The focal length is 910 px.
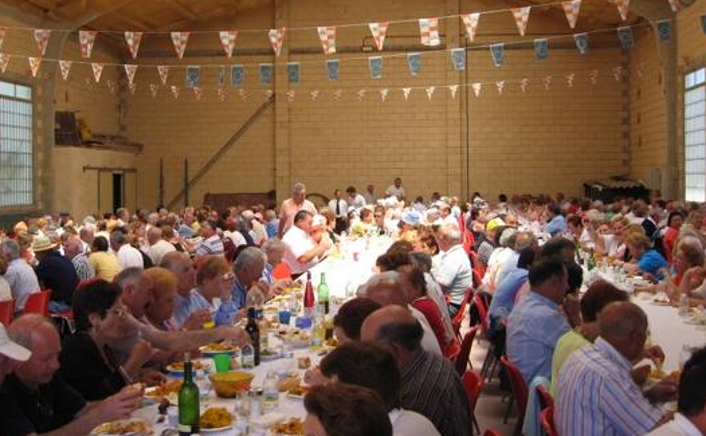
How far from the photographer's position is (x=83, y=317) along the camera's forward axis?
4.21 meters

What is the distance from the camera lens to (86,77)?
65.7 feet

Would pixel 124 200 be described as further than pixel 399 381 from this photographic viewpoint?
Yes

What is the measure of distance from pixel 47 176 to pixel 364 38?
329 inches

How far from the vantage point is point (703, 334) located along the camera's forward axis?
18.9 feet

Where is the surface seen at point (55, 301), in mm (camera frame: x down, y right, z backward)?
(788, -2813, -8579)

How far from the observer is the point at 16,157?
54.9 ft

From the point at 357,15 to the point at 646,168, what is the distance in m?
7.60

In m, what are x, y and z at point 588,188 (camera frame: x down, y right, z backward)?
(-0.68, 5.39, -20.70)

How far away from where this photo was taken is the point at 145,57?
877 inches

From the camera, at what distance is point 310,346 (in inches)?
218

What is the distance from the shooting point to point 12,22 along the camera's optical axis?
16.5m

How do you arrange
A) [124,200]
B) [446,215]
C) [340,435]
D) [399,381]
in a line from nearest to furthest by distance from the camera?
[340,435] → [399,381] → [446,215] → [124,200]

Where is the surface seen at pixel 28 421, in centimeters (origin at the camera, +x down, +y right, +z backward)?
(76, -121, -339)

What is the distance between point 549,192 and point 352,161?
15.9 ft

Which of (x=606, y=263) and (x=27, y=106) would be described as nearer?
(x=606, y=263)

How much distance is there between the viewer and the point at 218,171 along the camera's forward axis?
879 inches

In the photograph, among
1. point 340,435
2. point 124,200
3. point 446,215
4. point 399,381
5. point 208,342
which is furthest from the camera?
point 124,200

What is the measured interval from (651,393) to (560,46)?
60.6ft

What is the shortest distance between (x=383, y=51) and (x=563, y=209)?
7.59 m

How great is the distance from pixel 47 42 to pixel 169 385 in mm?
14609

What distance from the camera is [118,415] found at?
11.0ft

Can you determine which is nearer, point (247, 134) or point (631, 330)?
point (631, 330)
